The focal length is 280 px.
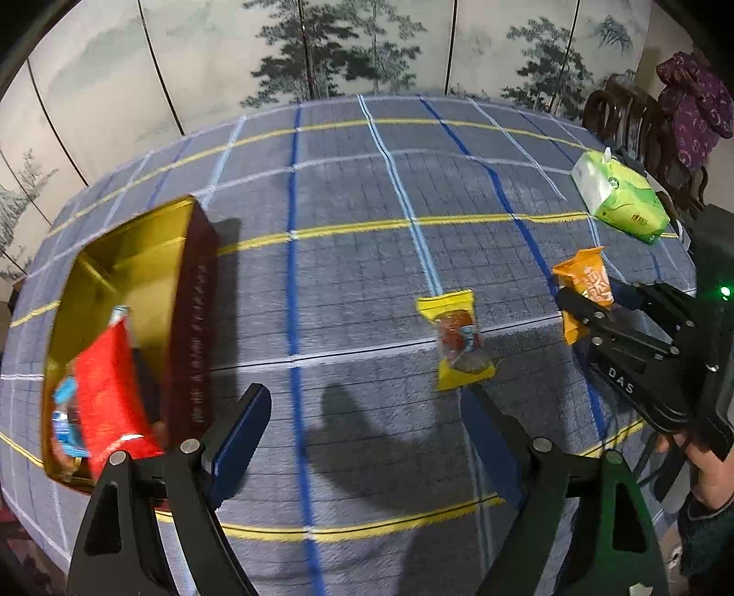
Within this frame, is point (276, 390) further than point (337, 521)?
Yes

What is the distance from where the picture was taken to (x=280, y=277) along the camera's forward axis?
20.6 cm

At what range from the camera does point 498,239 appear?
221mm

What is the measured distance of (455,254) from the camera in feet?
0.705

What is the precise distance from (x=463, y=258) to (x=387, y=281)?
0.066m

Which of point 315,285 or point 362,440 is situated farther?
point 315,285

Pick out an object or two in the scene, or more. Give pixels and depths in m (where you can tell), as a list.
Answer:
- purple patterned garment (692, 101)
- red snack packet (109, 394)
- yellow snack packet (458, 339): 0.176 m
- small blue wrapper (67, 431)
- open rectangular tin (192, 321): 0.161 m
- grey-blue checked cloth (367, 257): 0.213 m

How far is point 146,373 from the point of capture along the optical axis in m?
0.156

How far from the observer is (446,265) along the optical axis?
0.689ft

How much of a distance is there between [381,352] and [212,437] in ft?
0.397

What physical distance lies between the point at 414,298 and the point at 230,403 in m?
0.144

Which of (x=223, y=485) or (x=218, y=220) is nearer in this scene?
(x=223, y=485)

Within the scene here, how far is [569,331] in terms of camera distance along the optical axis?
17.1cm

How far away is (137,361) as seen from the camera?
0.145m

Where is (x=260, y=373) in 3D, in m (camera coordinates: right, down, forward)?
(-0.068, 0.040, 0.172)

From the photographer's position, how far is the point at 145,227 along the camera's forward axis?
202 mm

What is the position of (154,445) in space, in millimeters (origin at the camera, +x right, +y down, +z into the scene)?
(-104, 66, 99)

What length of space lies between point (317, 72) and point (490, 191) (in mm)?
773
